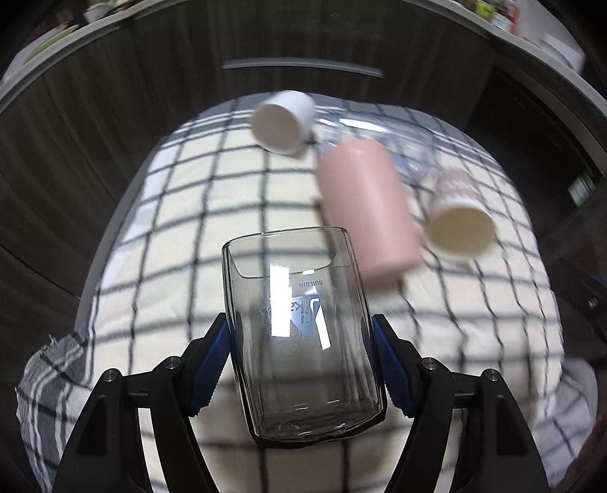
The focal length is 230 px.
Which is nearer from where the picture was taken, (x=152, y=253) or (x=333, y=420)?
(x=333, y=420)

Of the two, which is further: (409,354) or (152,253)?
(152,253)

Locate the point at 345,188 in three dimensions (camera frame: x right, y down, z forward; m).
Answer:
(0.033, -0.051, 0.165)

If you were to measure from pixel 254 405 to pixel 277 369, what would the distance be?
20 mm

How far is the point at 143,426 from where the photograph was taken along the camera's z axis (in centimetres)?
12.0

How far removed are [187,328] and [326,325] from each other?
0.12 metres

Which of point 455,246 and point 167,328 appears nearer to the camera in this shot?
point 167,328

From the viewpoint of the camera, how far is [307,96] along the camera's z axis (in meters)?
0.23

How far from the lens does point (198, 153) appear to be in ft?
0.87

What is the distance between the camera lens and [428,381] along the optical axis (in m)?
0.06

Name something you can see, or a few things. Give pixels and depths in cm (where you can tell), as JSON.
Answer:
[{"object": "small cup", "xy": [283, 121], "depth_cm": 22.1}, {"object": "glass cup", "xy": [300, 330]}, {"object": "cloth", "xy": [182, 243], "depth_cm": 20.2}, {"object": "patterned cup", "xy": [457, 212], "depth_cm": 16.5}, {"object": "tall cup", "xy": [364, 205], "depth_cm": 15.7}]

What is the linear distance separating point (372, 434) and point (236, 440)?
10.2cm

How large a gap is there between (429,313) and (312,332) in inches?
5.40

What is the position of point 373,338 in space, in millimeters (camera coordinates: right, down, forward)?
(33, 37, 98)

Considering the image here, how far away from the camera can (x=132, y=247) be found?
19.7cm

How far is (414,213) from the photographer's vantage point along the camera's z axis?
233 mm

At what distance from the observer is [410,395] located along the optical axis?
0.200ft

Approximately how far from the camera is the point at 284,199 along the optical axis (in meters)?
0.23
